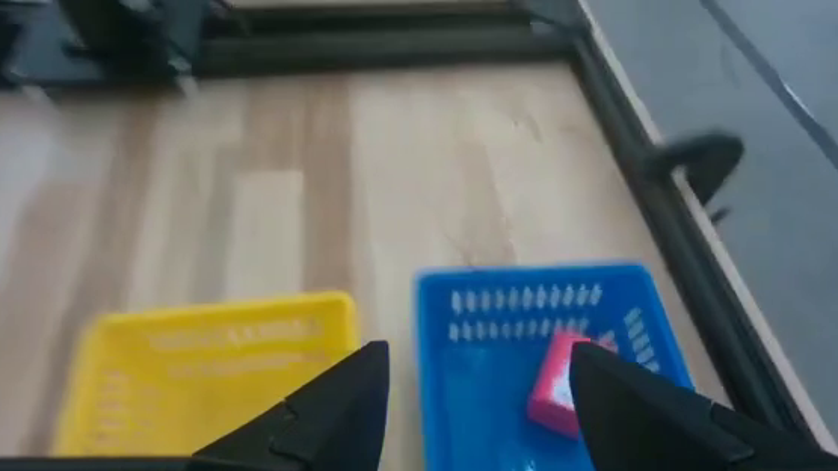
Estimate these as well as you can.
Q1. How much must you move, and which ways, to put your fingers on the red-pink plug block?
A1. 4 centimeters to the right, 8 centimeters down and 9 centimeters forward

